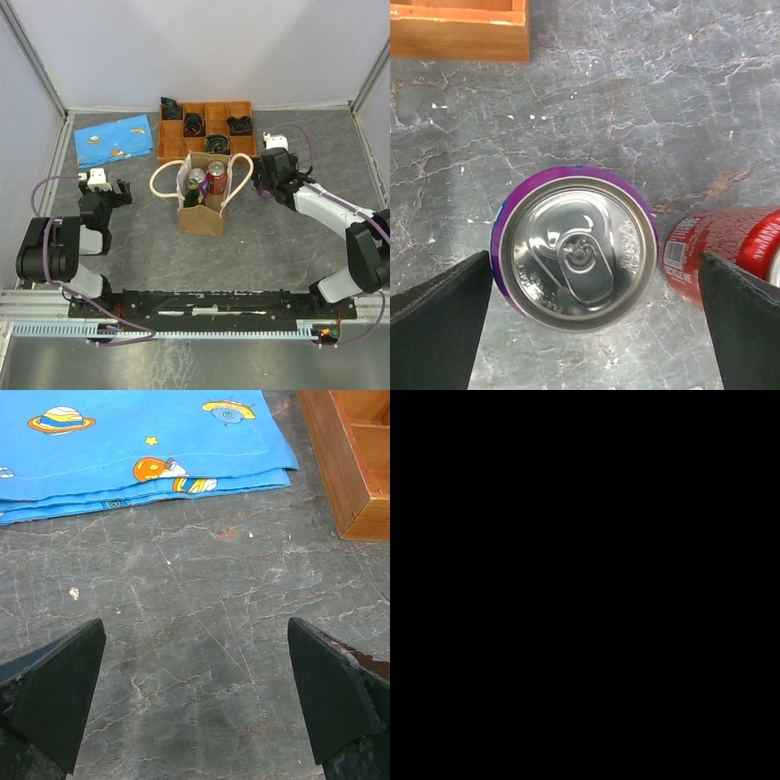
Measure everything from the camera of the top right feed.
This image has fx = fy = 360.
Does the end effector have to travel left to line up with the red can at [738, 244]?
No.
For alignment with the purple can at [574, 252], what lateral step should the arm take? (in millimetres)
Left 7 mm.
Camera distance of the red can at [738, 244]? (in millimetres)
150 mm.
